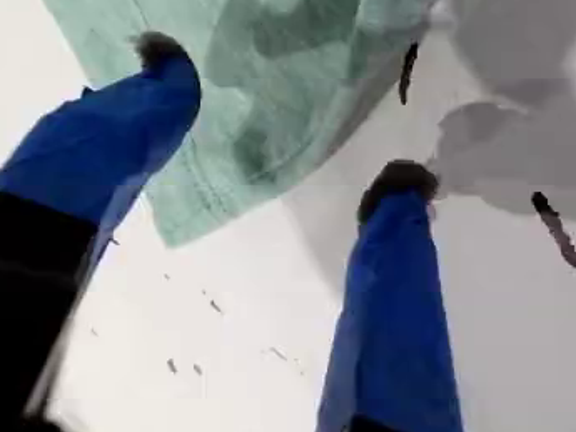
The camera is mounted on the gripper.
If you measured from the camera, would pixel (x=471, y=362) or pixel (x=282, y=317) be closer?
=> pixel (x=471, y=362)
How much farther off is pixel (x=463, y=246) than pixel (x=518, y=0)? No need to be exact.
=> 26 millimetres
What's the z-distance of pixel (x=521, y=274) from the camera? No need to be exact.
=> 150 millimetres
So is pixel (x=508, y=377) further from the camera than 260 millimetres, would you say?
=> no
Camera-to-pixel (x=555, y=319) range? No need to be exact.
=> 149 millimetres
